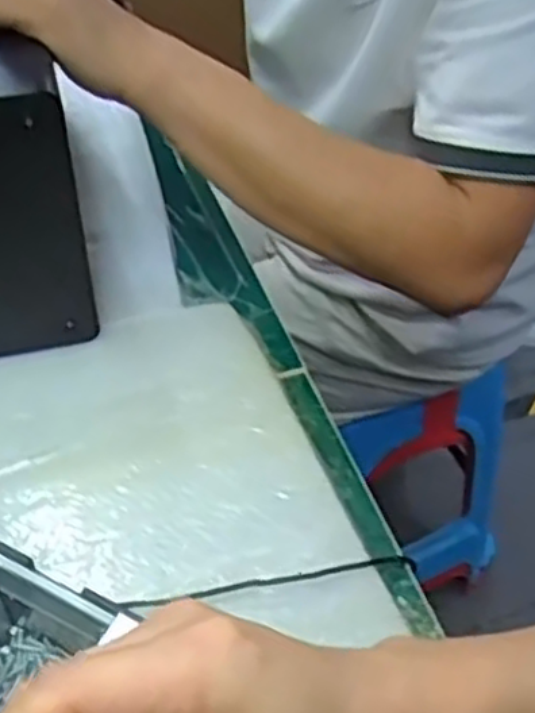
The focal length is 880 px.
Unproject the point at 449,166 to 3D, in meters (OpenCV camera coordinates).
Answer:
(0.116, -0.120, 0.571)

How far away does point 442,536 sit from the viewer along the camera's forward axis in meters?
1.233

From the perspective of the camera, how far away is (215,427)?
57.2 cm

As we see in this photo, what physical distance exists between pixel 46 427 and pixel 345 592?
0.224 metres

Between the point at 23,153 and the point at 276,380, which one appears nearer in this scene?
the point at 23,153

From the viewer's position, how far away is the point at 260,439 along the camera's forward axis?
565mm

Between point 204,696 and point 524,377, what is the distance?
1.514 m

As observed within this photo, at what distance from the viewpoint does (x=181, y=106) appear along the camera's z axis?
56.8 centimetres

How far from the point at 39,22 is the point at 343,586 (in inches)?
14.53

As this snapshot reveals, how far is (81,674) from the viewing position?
222 mm

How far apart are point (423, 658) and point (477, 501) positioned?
0.971 m

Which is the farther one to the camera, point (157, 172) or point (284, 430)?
point (157, 172)

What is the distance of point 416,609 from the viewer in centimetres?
49.0

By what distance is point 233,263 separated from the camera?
2.257 feet

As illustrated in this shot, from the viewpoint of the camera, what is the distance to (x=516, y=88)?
1.791 ft

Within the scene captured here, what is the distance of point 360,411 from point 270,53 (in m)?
0.379

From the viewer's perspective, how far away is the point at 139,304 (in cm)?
65.0

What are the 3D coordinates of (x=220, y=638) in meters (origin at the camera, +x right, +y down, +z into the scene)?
(-0.012, 0.075, 0.232)

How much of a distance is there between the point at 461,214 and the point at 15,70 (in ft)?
0.926

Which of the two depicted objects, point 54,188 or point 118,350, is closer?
point 54,188

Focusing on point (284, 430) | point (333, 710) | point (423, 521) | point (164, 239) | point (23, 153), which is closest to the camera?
point (333, 710)

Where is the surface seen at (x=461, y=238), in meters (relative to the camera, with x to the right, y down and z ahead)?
(0.124, -0.075, 0.572)

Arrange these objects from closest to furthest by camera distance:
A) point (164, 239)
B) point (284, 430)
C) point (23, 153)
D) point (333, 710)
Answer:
point (333, 710) < point (23, 153) < point (284, 430) < point (164, 239)
